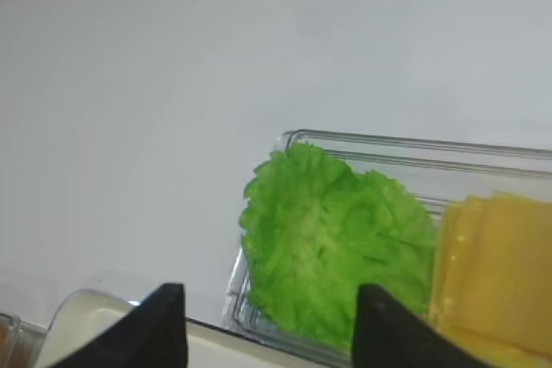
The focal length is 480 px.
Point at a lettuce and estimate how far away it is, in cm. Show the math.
Position in the image: (330, 230)
Edge pixels: (239, 220), (431, 278)
Apparent size = √((431 − 239)² + (278 − 220)²) = 201 px
Real size ≈ 12.1 cm
Distance = focal length × real size / apparent size = 480 × 12.1 / 201 = 28.9 cm
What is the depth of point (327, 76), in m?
0.41
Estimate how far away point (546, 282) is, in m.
0.25
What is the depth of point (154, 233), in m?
0.42
